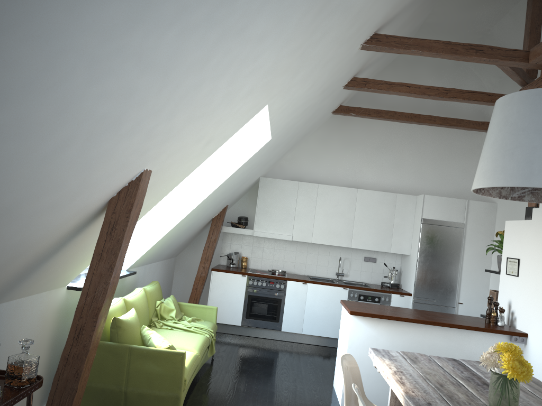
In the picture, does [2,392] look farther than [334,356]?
No

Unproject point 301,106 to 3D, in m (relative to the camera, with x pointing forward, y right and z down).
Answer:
(4.96, 0.33, -1.02)

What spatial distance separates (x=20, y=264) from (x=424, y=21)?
20.1 feet

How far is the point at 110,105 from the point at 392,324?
3.56m

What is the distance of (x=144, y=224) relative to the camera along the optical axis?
16.9 feet

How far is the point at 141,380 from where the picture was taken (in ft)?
11.4

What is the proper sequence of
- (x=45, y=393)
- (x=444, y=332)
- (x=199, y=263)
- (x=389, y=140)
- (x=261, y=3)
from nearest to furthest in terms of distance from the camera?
(x=261, y=3)
(x=45, y=393)
(x=444, y=332)
(x=199, y=263)
(x=389, y=140)

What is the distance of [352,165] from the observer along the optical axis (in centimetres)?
763

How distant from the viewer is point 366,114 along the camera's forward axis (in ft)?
23.7

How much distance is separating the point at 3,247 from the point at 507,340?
4313 mm

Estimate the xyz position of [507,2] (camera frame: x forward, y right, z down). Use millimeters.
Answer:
(5871, 2956, -2506)

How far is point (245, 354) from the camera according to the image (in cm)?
586

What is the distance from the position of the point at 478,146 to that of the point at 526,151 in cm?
576

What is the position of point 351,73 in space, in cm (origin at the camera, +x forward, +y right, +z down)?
(558, 95, -154)

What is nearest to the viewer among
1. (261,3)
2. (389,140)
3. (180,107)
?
(261,3)

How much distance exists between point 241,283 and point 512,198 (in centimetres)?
456

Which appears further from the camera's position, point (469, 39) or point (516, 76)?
point (469, 39)

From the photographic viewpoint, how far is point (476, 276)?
266 inches

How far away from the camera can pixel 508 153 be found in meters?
2.35

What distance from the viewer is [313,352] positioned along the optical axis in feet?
20.8

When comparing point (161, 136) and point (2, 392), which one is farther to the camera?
point (161, 136)

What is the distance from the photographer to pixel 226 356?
5.67 meters

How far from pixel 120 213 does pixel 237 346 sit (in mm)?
3915
